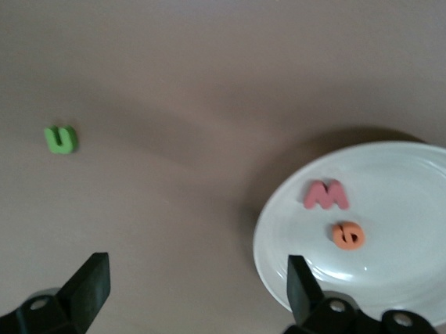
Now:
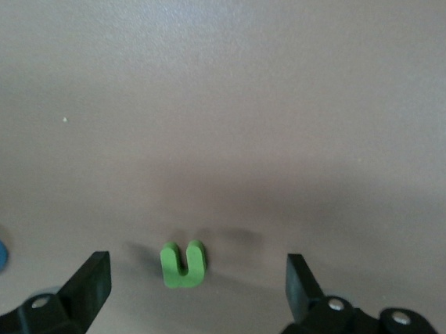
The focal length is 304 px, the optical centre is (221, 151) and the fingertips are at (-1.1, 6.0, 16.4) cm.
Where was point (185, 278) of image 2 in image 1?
[59, 147]
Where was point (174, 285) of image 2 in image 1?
[56, 151]
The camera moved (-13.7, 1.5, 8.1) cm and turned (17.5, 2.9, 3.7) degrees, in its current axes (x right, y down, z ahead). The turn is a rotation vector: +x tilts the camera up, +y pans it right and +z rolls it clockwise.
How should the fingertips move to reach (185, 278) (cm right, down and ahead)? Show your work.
Match in image 1: (59, 147)
Lens distortion: small
Without the rotation = (59, 147) rotated by (-17.5, -2.9, -3.7) degrees = (33, 256)
Disparity in x = 33 − 185 = -152 px
Pixels from centre = 33 − 221 = -188 px
Depth = (focal length × move right − pixels from centre × move ahead) / disparity = (304 × (-13.7) − (-188) × 8.1) / (-152) = (-4164.8 − (-1522.8)) / (-152) = -2642 / (-152) = 17.4 cm
Right of the camera = (x − centre x) × depth / focal length = (185 − 221) × 17.4 / 304 = -2.1 cm
Down from the camera = (y − centre y) × depth / focal length = (278 − 151) × 17.4 / 304 = 7.3 cm
Offset = (right, down, depth) − fingertips = (-2.1, 7.3, 17.4) − (-1.1, 6.0, 16.4) = (-1.0, 1.3, 1.0) cm
Between the fingers? maybe
